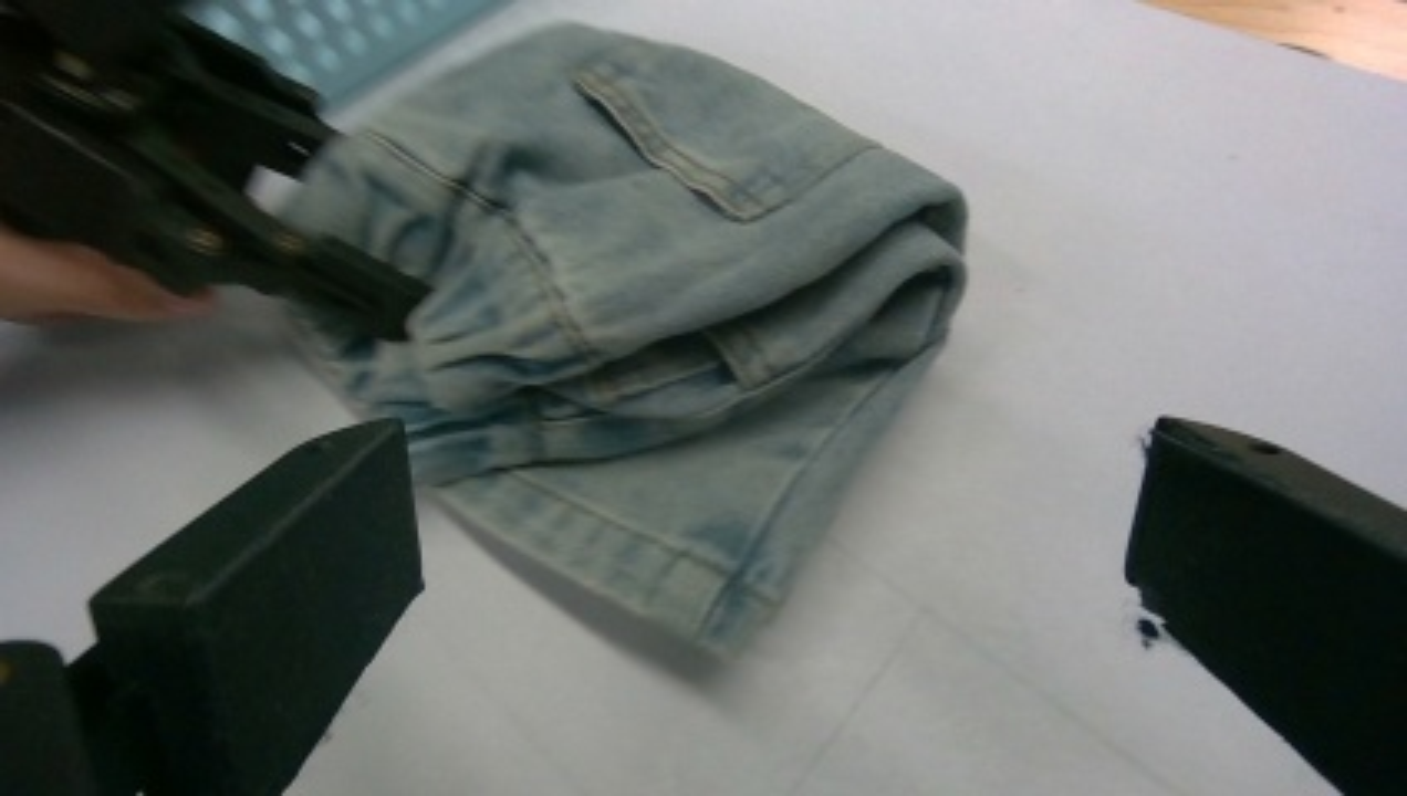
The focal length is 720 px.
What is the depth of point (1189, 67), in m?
0.30
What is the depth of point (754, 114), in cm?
23.7
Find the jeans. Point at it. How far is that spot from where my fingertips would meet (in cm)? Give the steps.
Where the fingertips would meet: pixel (759, 439), depth: about 11.2 cm
Jeans: pixel (665, 300), depth: about 18.1 cm
Forward = object depth - fingertip depth = 18.1 - 11.2 = 6.9 cm
Right of the fingertips: about -1.8 cm
Down from the fingertips: about -3.1 cm
Total distance = sqrt(forward^2 + right^2 + down^2) = sqrt(6.9^2 + (-1.8)^2 + (-3.1)^2) = 7.8 cm
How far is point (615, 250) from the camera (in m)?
0.19
